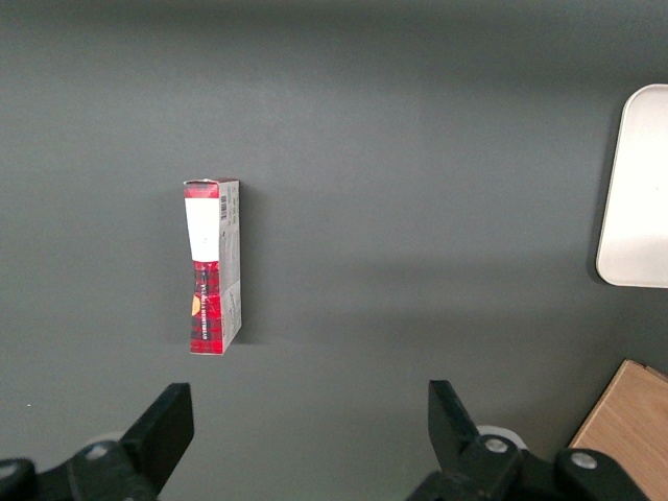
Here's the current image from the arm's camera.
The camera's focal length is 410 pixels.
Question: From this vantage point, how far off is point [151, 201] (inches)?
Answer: 20.5 inches

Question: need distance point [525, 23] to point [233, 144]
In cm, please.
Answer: 38.4 centimeters

